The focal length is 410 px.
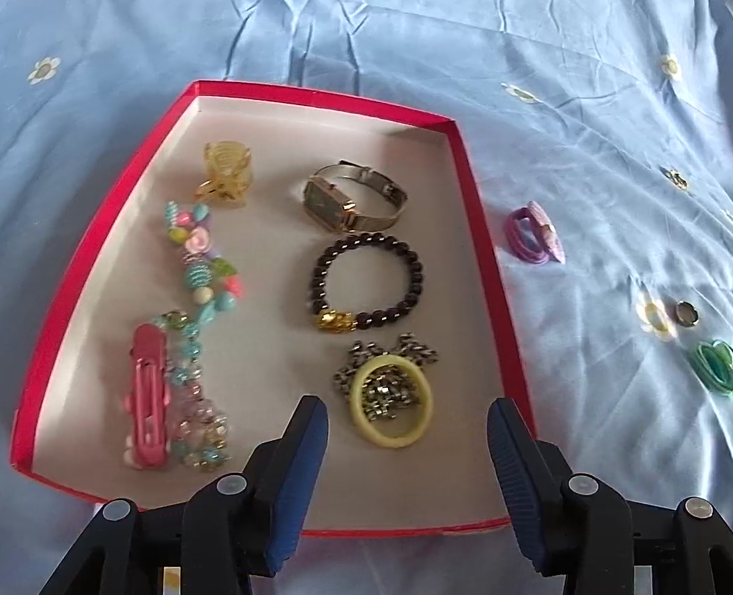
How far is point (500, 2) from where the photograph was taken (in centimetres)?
42.2

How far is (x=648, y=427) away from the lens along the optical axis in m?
0.18

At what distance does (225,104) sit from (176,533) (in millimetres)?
302

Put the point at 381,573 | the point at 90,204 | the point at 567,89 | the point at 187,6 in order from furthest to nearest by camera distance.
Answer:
the point at 567,89 → the point at 187,6 → the point at 90,204 → the point at 381,573

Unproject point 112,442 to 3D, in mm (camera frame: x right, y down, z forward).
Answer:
(-109, 60, 141)

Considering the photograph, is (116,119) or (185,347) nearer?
(185,347)

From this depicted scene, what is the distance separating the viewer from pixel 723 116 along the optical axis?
47.3cm

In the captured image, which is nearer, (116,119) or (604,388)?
(604,388)

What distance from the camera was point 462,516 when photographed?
15.0 cm

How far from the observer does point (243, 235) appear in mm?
221

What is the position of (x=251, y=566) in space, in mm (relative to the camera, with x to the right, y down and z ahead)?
(-24, 51, 64)

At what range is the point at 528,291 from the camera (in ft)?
0.77

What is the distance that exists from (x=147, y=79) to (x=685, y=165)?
2.295ft

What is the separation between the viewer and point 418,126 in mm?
308

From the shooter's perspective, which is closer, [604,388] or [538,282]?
[604,388]

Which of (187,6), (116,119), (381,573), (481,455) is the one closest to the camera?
(381,573)

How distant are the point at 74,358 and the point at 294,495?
14.4 cm

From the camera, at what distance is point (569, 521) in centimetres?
6.4

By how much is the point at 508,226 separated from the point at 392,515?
0.20 m

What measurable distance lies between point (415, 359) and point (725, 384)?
0.22m

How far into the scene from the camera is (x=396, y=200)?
0.26 m

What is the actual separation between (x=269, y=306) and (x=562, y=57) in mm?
517

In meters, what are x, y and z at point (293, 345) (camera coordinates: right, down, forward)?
(-0.034, 0.022, 0.188)
